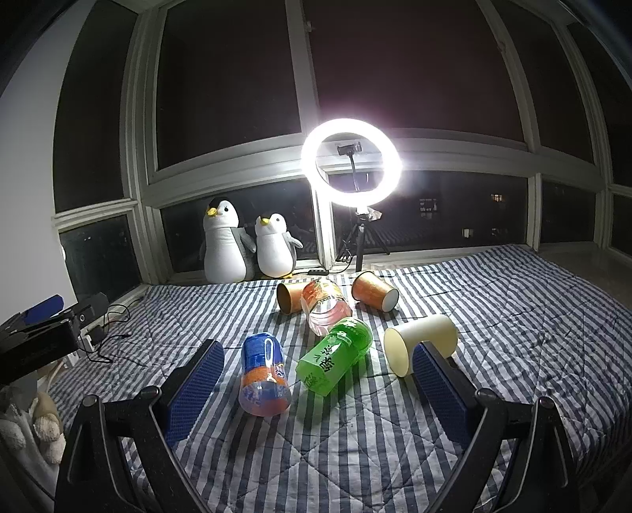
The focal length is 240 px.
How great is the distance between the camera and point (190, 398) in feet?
0.26

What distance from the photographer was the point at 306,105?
0.65 metres

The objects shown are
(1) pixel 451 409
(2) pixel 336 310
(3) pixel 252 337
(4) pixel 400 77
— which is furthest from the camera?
(4) pixel 400 77

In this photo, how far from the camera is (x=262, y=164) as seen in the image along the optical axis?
0.72m

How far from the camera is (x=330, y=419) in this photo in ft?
0.88

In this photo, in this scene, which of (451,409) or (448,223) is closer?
(451,409)

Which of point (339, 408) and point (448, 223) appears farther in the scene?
point (448, 223)

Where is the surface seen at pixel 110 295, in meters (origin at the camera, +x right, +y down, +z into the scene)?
(-0.789, 0.083, 0.682)

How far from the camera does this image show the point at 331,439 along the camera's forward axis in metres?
0.24

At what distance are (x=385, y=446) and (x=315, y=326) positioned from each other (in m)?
0.25

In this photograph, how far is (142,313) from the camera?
614 millimetres

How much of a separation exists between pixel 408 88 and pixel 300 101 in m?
0.39

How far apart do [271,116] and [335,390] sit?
2.656 ft

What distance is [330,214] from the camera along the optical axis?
79.2 centimetres

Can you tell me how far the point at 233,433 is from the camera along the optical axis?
249mm

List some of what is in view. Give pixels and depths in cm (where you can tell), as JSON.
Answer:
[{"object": "blue-orange bottle", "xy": [263, 375], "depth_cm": 27.3}, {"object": "clear orange-label bottle", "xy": [324, 304]}, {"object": "green bottle", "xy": [336, 357], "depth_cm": 30.9}, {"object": "striped quilt", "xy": [494, 316], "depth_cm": 39.9}, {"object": "cream paper cup", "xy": [425, 336]}]

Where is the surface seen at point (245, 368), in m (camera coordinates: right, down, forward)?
(-0.096, 0.126, 0.300)

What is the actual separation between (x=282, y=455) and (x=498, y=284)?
0.61 meters
